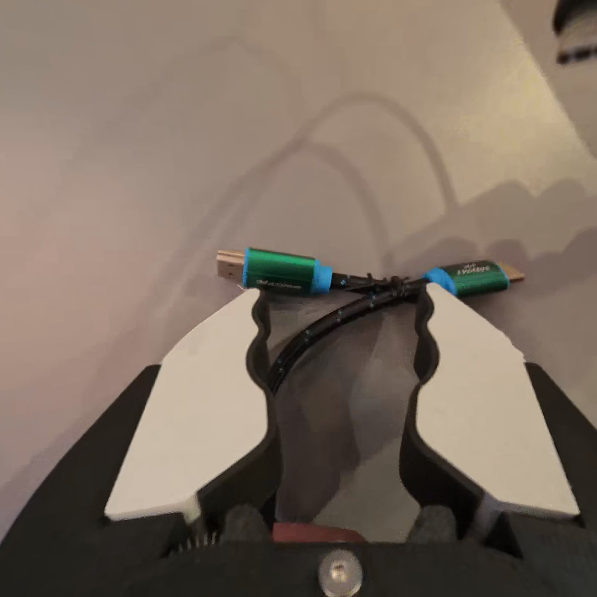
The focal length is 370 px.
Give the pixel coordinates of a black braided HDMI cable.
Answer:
(308, 338)

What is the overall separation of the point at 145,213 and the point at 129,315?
3.9 cm

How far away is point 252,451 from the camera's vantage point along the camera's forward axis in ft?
0.227

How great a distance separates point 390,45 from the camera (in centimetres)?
15.6

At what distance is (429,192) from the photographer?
0.158m

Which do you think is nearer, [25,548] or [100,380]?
[25,548]

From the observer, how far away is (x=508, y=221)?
162mm

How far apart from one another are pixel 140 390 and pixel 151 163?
0.095 m

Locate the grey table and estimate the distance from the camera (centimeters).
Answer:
(95, 118), 14.7 centimeters

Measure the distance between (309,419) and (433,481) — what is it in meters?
0.094

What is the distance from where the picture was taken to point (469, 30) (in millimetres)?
159

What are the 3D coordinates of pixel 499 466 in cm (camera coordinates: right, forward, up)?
(3.7, 6.1, -3.1)

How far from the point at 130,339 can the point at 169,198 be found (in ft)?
0.182

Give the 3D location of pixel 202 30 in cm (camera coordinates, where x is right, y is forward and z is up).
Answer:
(-3.4, 15.0, 10.0)

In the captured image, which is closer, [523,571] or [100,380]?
[523,571]

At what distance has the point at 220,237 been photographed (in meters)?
0.151

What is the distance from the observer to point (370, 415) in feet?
0.513

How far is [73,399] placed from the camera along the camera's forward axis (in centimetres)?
14.6
